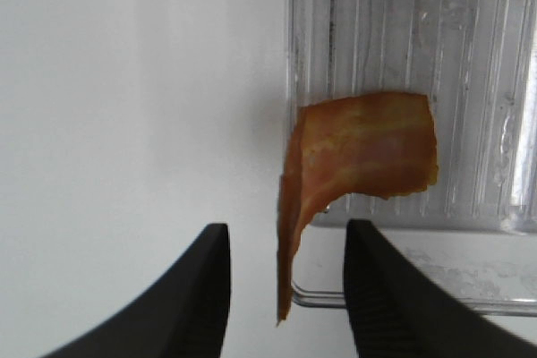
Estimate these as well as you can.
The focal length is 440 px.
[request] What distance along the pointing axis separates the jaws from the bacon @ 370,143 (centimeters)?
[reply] 7.2
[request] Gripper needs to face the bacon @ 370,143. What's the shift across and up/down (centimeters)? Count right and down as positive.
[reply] (3.8, -0.4)
